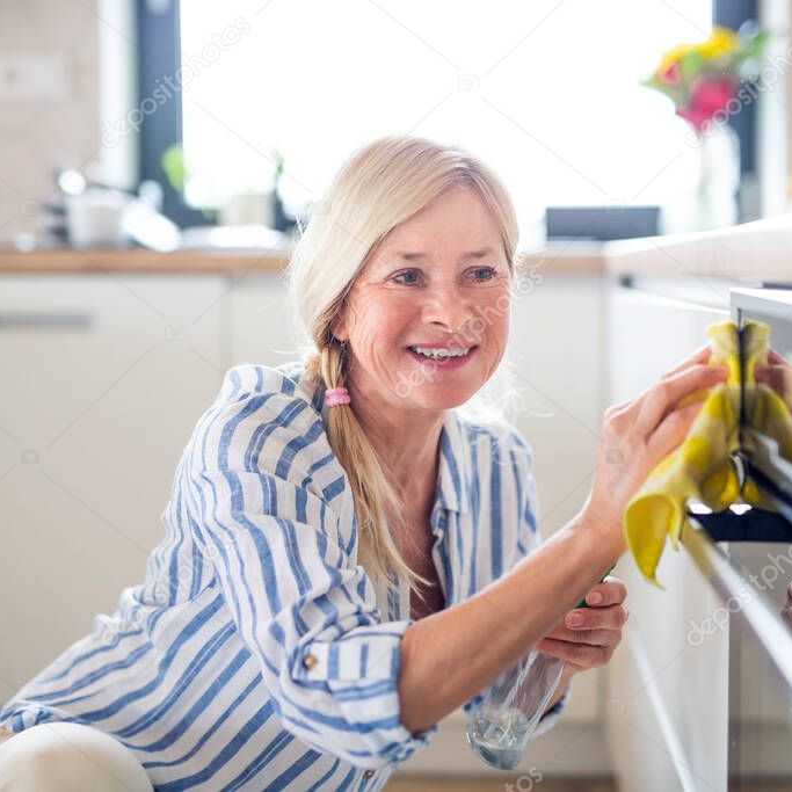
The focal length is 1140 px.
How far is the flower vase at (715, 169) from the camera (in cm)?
197.8
